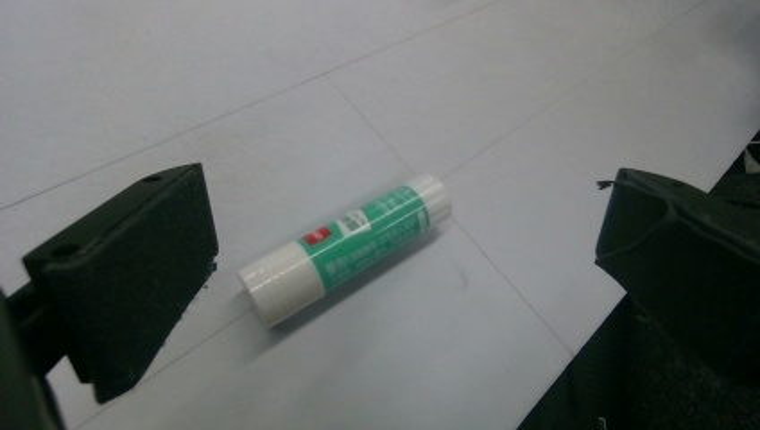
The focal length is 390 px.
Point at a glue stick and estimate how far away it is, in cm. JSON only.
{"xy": [346, 248], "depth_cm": 15.7}
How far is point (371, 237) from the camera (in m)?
0.161
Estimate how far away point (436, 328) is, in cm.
17.4
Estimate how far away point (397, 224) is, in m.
0.167
